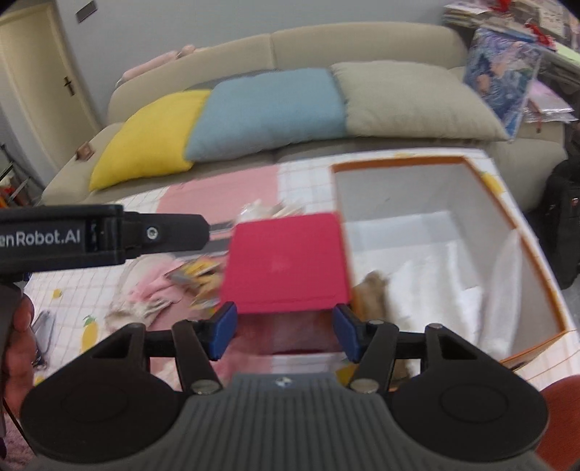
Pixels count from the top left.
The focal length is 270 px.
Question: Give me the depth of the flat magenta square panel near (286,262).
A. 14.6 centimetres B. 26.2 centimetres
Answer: B

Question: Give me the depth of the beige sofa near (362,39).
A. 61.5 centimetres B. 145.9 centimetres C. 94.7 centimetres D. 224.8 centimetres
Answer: C

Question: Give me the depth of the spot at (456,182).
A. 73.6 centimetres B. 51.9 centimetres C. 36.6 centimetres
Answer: C

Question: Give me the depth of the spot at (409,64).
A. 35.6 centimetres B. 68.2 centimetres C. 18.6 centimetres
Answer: B

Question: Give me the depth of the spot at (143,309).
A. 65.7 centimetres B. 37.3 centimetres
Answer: B

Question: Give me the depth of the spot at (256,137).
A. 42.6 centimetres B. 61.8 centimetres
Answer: B

